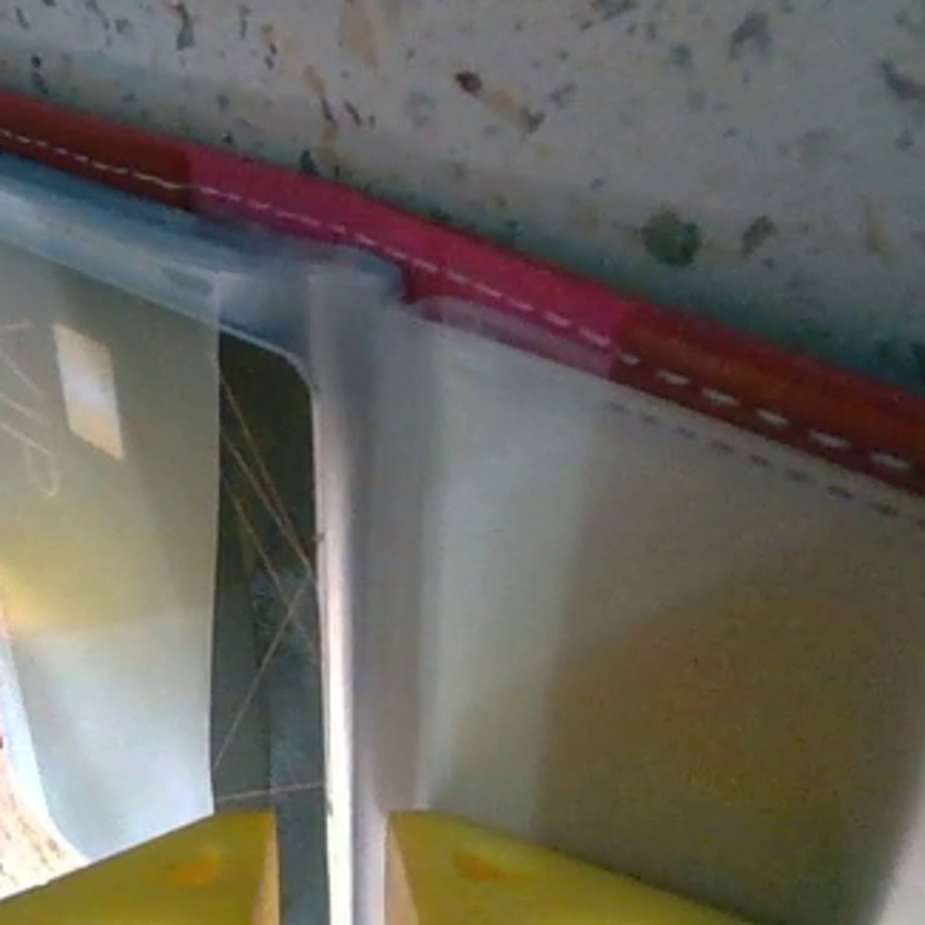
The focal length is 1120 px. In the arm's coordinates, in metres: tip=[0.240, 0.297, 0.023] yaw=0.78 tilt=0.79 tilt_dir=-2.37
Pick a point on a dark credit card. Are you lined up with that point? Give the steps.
Dark credit card: pixel (268, 530)
Spot straight below the gripper: (358, 845)
Error right in the picture ≈ -0.007 m
Error up in the picture ≈ 0.028 m
Picture right, in the arm's axes = (cos(yaw), sin(yaw)) = (cos(0.78), sin(0.78)) = (0.711, 0.703)
Picture up, in the arm's axes = (-sin(yaw), cos(yaw)) = (-0.703, 0.711)
Move = error right × picture right + error up × picture up = -0.007 × (0.711, 0.703) + 0.028 × (-0.703, 0.711) = (-0.025, 0.015) m
Target = tip + move = (0.240, 0.297) + (-0.025, 0.015) = (0.215, 0.312) m
Length of the move = √((-0.025)² + 0.015²) = 0.029 m
Lined up (within 0.02 m)? 0.029 ≥ 0.02, so no
